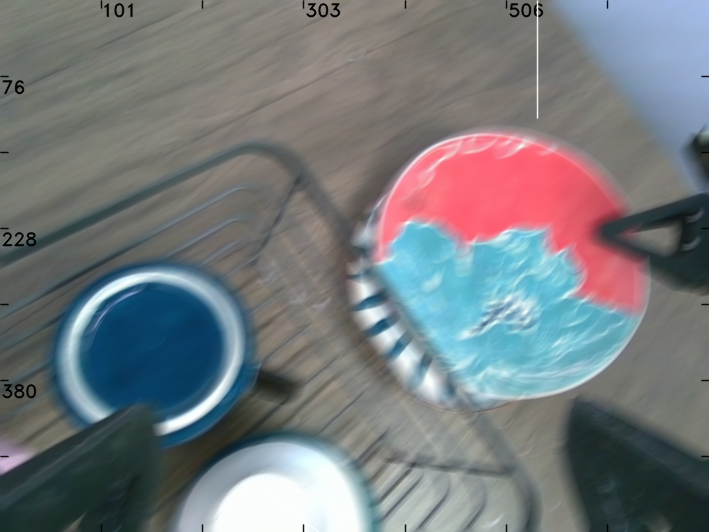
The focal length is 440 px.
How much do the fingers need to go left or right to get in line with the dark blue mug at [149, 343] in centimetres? The sideways correction needed to align the end effector with the dark blue mug at [149, 343] is 9.1 centimetres left.
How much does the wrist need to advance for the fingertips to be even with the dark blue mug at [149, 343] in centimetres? In the pointing direction, the distance still to close between the jaws and the dark blue mug at [149, 343] is 8.5 centimetres.
